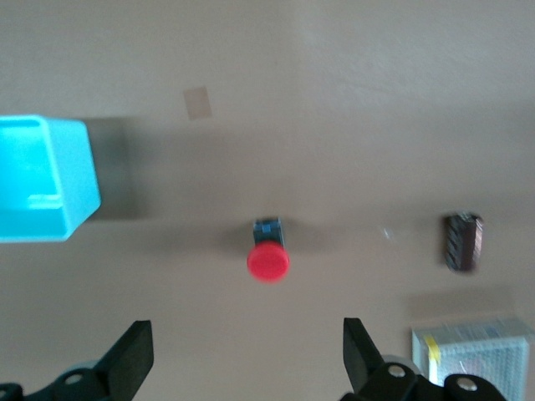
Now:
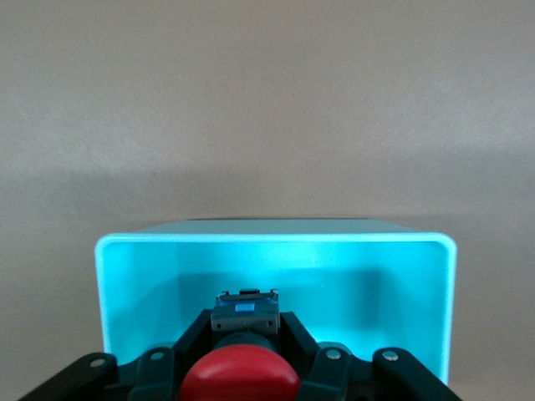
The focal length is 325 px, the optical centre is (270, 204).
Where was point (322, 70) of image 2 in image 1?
[23, 24]
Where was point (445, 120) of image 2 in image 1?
[105, 56]
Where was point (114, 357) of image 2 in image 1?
on the gripper
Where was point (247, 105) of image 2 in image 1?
out of view
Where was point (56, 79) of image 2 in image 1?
out of view
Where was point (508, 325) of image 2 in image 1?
[167, 181]
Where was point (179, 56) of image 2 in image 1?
out of view
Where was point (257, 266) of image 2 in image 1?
[14, 149]
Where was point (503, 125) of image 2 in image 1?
[139, 58]
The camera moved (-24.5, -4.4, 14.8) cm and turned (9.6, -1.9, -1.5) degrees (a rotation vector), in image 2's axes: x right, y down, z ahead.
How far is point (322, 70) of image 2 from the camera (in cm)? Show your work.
Same point in image 1: (23, 24)
Lens distortion: small
Corrected for the turn = (23, 24) rotated by (-9.6, 1.9, 1.5) degrees = (60, 87)
Disparity in x = 60 - 322 = -262 px
Pixels from centre = 60 - 270 = -210 px
Depth = (focal length * move right - pixels from centre * move ahead) / disparity = (325 * (-24.5) - (-210) * 14.8) / (-262) = (-7962.5 - (-3108)) / (-262) = -4854.5 / (-262) = 18.5 cm
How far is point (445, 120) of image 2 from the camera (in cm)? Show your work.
Same point in image 1: (105, 56)
Lens distortion: small
Corrected for the turn = (105, 56) rotated by (-9.6, 1.9, 1.5) degrees = (130, 116)
Disparity in x = 130 - 445 = -315 px
Pixels from centre = 130 - 270 = -140 px
Depth = (focal length * move right - pixels from centre * move ahead) / disparity = (325 * (-24.5) - (-140) * 14.8) / (-315) = (-7962.5 - (-2072)) / (-315) = -5890.5 / (-315) = 18.7 cm
